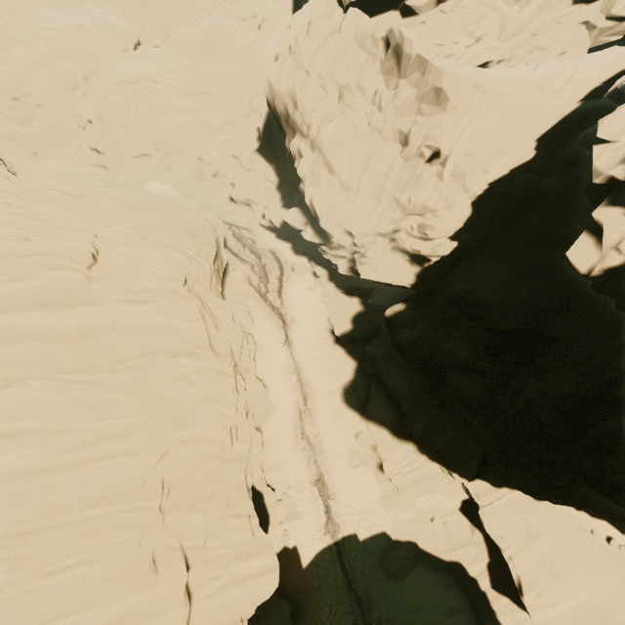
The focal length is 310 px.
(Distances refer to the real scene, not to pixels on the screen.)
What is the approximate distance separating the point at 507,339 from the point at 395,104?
1504 centimetres

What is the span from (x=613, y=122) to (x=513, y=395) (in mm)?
11369

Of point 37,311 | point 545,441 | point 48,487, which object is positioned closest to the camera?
point 48,487

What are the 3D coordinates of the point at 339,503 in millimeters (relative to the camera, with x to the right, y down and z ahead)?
(1787, 12706, 20797)

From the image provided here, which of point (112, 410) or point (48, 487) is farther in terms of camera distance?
point (112, 410)

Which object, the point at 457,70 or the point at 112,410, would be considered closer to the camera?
the point at 112,410

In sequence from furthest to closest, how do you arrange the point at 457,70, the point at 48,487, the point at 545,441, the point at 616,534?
the point at 616,534
the point at 457,70
the point at 545,441
the point at 48,487

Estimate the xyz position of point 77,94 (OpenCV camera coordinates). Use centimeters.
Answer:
(-2490, -2314, 3312)

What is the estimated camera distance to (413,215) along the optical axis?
20.1m

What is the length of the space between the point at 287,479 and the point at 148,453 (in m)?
11.7

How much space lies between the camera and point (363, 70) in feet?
61.1

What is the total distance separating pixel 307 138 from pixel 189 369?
1787cm

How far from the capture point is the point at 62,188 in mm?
18891

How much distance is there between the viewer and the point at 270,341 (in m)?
25.9

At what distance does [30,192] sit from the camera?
17469mm

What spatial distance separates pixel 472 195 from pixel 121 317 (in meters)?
18.8

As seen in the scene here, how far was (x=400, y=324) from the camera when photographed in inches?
818

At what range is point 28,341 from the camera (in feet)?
36.9

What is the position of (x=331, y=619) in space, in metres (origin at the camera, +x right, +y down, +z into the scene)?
(1.05, 16.89, 17.19)

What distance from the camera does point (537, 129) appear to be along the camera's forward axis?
16.2m

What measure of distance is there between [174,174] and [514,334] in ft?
114

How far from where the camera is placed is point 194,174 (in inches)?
1314
